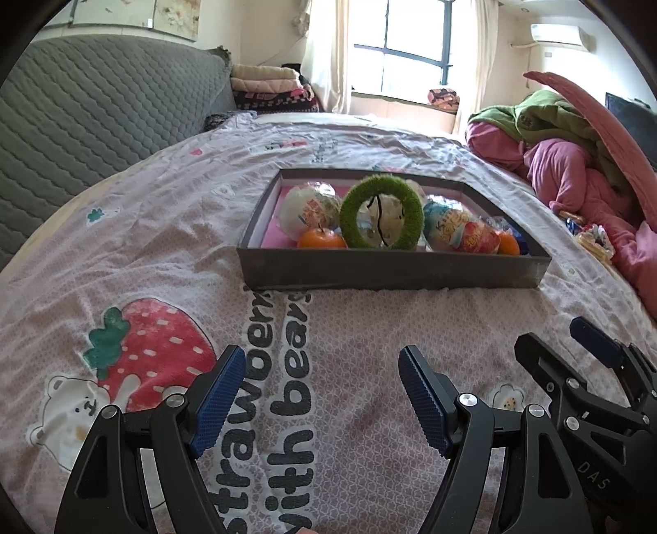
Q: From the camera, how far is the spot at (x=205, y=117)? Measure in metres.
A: 1.011
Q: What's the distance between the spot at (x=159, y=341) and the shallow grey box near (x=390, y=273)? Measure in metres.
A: 0.169
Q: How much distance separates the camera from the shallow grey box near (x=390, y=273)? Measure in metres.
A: 0.186
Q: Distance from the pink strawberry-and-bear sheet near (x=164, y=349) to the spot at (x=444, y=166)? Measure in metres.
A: 0.645
